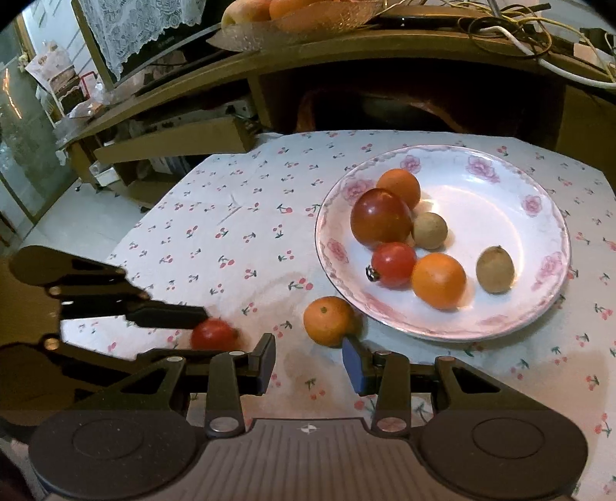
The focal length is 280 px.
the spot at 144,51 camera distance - 52.9 cm
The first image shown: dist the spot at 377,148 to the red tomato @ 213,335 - 26.3 cm
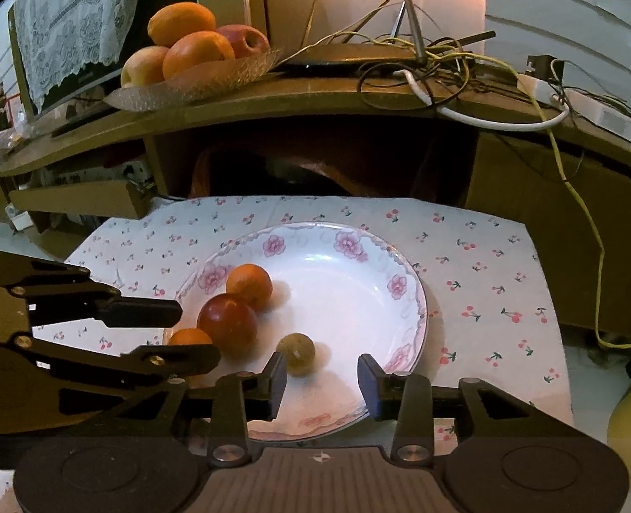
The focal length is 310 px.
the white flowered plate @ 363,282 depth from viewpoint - 24.1 cm
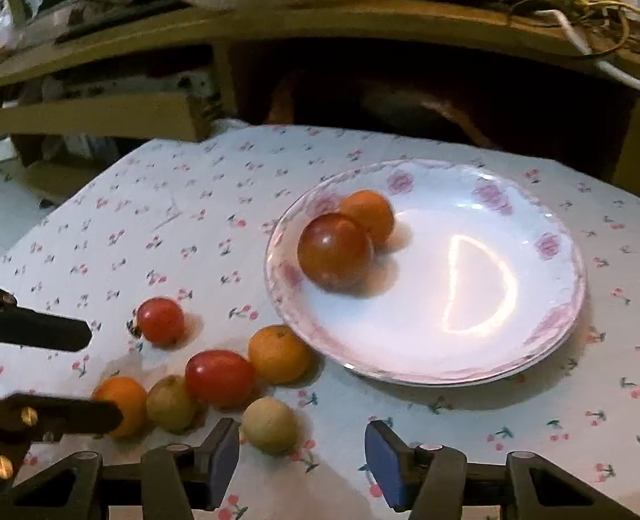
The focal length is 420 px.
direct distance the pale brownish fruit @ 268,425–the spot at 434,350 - 9.3 cm
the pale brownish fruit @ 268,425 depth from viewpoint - 17.6 cm
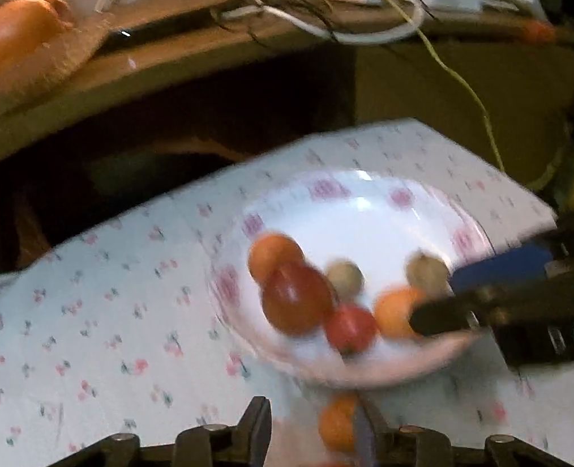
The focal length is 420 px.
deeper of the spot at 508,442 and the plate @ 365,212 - the plate @ 365,212
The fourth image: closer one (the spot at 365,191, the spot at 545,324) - the spot at 545,324
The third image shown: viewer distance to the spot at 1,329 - 16.3 cm
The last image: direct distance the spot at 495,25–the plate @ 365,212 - 36.1 cm
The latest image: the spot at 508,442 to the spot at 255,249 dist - 19.6 cm
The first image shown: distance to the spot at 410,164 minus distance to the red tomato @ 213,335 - 5.5 cm
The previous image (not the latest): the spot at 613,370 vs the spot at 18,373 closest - the spot at 613,370
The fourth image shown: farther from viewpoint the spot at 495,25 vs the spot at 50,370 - the spot at 495,25
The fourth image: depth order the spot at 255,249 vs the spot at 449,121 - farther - the spot at 449,121
